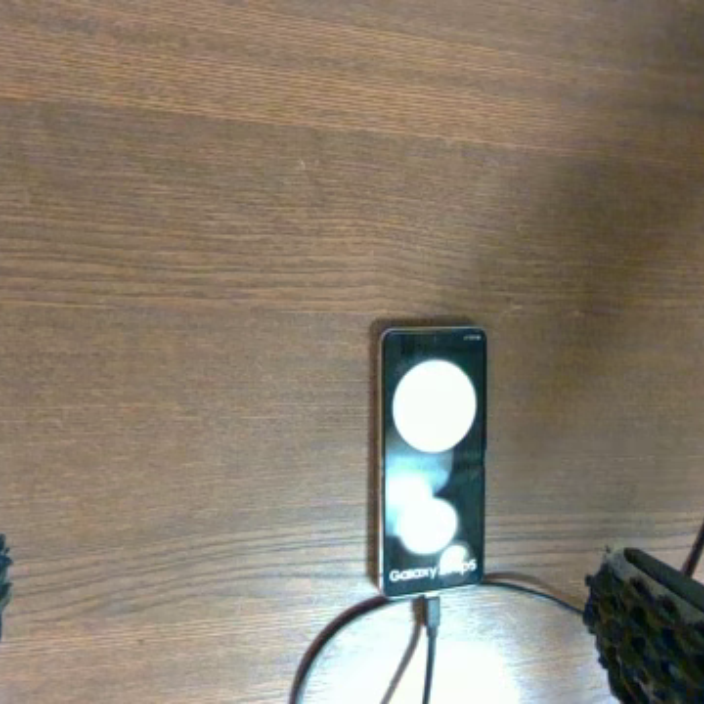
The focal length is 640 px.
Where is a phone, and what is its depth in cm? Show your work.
Pixel: (431, 380)
Opposite edges: (431, 327), (431, 591)
Span in pixels = 591 - 327 = 264 px
True span ≈ 16.3 cm
Distance = focal length · true span / span in pixels = 640 · 16.3 / 264 = 39.5 cm
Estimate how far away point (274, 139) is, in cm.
35.5
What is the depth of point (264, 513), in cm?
36.8
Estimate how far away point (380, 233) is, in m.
0.377
